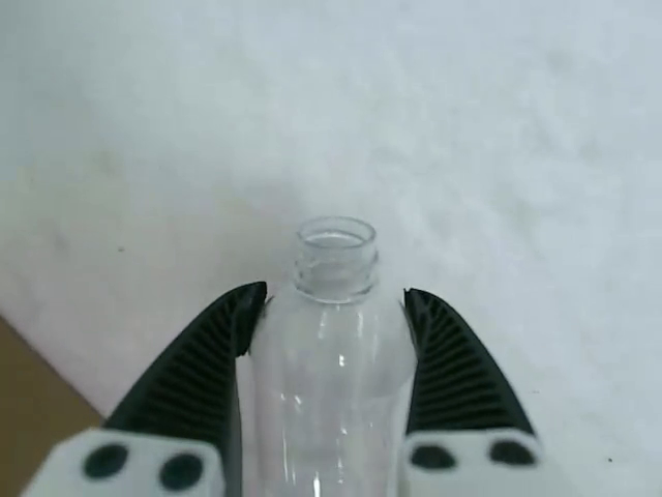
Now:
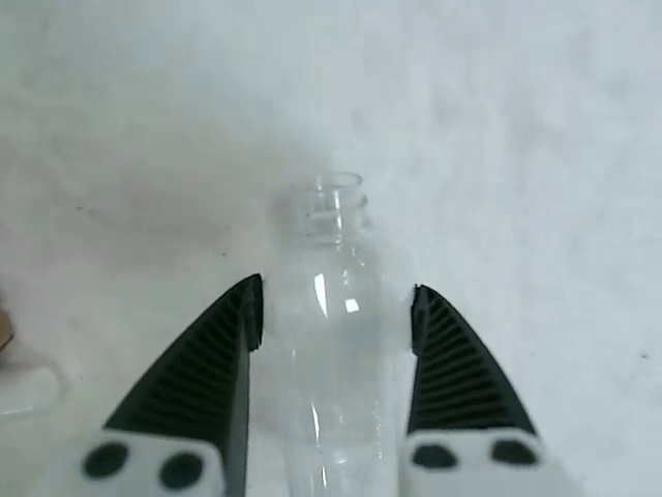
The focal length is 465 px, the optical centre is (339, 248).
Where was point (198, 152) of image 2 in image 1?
hidden
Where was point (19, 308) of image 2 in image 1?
hidden
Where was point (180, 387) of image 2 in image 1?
on the gripper
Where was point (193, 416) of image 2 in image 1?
on the gripper
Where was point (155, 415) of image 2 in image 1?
on the gripper
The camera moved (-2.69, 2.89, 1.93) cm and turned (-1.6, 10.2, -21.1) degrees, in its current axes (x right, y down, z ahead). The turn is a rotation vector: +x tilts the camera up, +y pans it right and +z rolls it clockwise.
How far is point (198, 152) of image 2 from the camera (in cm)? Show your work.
In image 1: hidden, so can't triangulate
Depth ≈ 13.8 cm
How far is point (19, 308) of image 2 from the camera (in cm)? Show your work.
In image 1: hidden, so can't triangulate
Depth ≈ 16.0 cm
